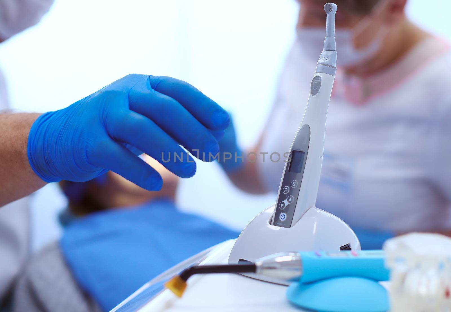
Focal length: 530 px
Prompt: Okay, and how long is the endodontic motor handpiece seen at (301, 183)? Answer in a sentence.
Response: The true length of the endodontic motor handpiece seen at (301, 183), not its pixel size, is 23.8 cm.

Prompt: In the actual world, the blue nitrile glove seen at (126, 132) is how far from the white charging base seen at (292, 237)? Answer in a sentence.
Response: The straight-line distance between the blue nitrile glove seen at (126, 132) and the white charging base seen at (292, 237) is 17.3 cm.

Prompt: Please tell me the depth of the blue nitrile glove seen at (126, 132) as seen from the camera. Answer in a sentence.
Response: In this image, the depth of the blue nitrile glove seen at (126, 132) is roughly 47.5 cm.

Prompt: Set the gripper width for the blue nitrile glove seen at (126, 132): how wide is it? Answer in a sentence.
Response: The blue nitrile glove seen at (126, 132) has a width of 9.7 cm.

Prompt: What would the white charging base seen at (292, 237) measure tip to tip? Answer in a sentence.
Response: The true length of the white charging base seen at (292, 237), not its pixel size, is 10.0 cm.

